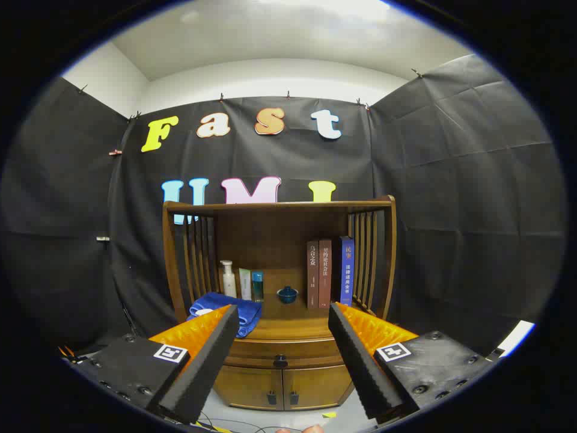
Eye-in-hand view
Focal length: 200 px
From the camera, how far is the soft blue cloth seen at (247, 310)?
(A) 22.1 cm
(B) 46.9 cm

B

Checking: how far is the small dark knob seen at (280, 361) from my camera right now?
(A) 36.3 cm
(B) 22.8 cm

A

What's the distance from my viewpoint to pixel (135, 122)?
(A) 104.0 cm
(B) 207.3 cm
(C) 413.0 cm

A

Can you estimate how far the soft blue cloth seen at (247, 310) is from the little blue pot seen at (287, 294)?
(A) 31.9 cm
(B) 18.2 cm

B

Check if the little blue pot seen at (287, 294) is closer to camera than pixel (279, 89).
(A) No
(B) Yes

B

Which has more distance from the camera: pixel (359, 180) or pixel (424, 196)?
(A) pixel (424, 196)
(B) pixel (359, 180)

B

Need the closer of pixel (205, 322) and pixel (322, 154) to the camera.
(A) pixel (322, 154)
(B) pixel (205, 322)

B

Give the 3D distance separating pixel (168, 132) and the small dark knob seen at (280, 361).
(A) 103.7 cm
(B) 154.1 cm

B

